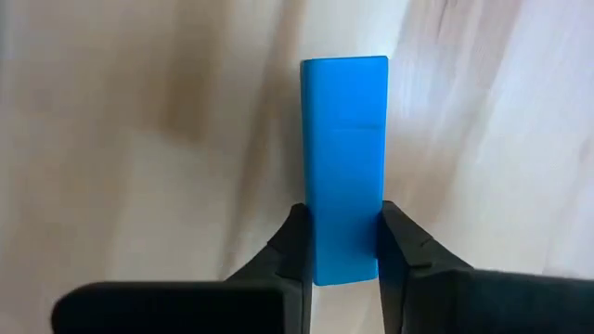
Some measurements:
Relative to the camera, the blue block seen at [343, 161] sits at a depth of 88 mm.
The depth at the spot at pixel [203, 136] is 108 mm.
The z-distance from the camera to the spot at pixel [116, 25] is 101 mm.
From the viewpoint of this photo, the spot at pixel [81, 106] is 106 mm away.
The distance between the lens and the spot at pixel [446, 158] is 110 mm.
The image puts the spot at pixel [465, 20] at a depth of 101 mm.
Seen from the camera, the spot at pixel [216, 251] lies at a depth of 117 mm.
